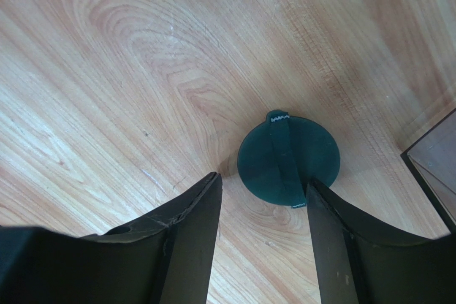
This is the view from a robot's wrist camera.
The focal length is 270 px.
Where is the flat dark-green round compact at pixel [289, 158] left-right relative to the gripper fingers, and how far?
right by 1.2 centimeters
Depth of the flat dark-green round compact at pixel [289, 158] from the viewer?
13.3 centimeters
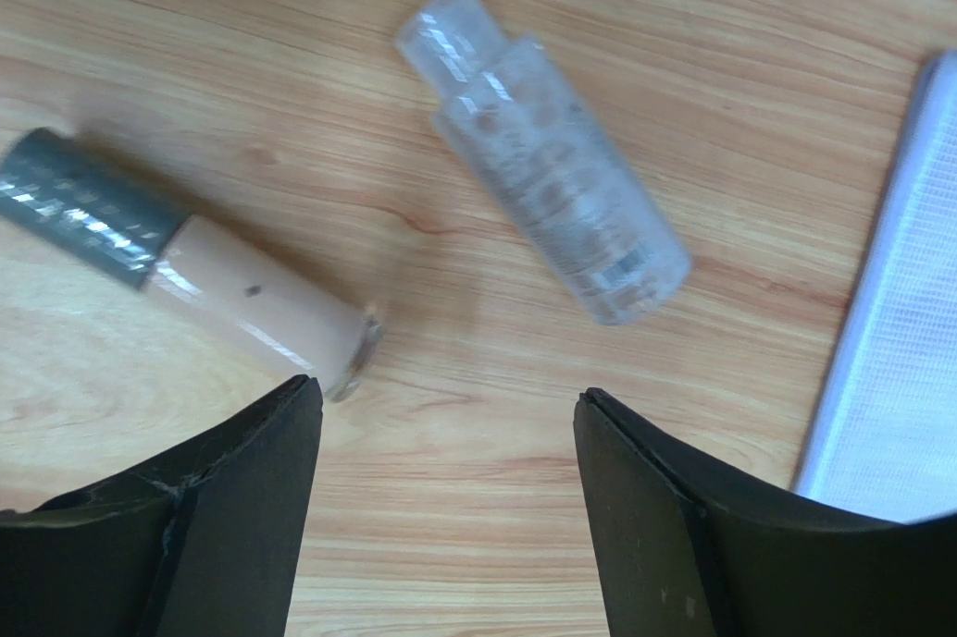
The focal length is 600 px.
Where is the grey-capped foundation tube at pixel [201, 270] left-right relative to the gripper fingers, and how far?
left by 7.4 centimeters
Depth of the grey-capped foundation tube at pixel [201, 270] from the viewer?
17.8 centimeters
